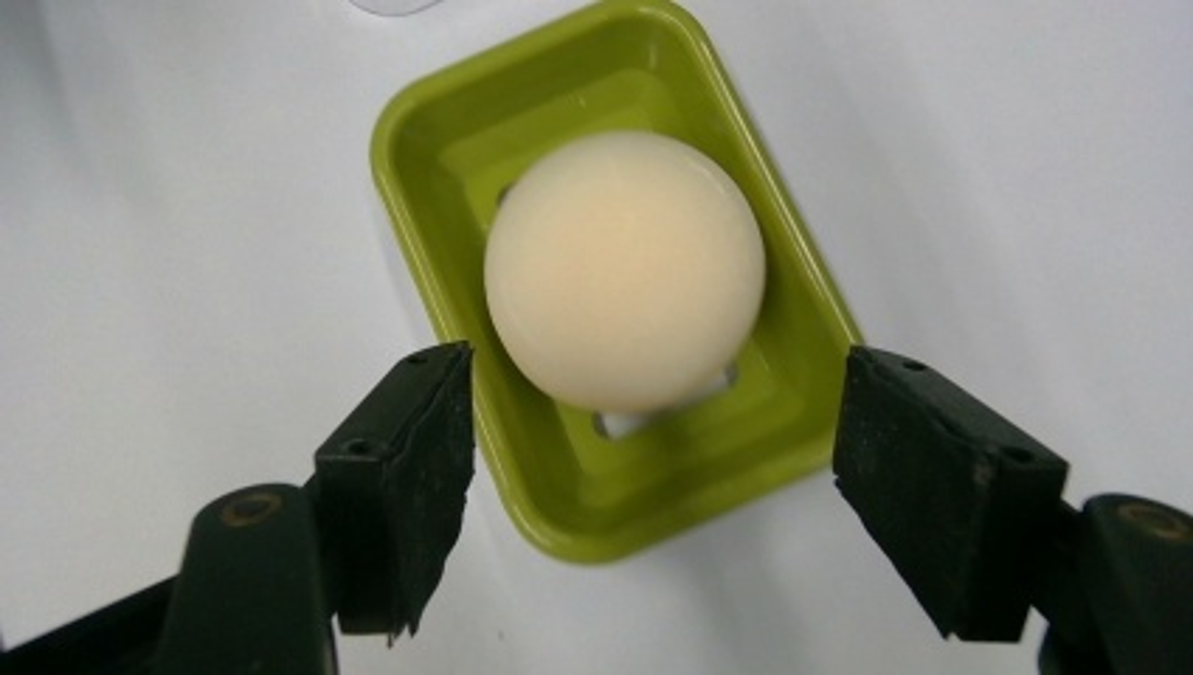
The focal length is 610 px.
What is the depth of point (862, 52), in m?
0.190
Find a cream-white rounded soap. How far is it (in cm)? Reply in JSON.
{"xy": [623, 254], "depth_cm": 13.2}
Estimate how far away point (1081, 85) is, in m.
0.184
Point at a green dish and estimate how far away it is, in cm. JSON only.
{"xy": [614, 68], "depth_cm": 17.1}
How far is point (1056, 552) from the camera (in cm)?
6.5
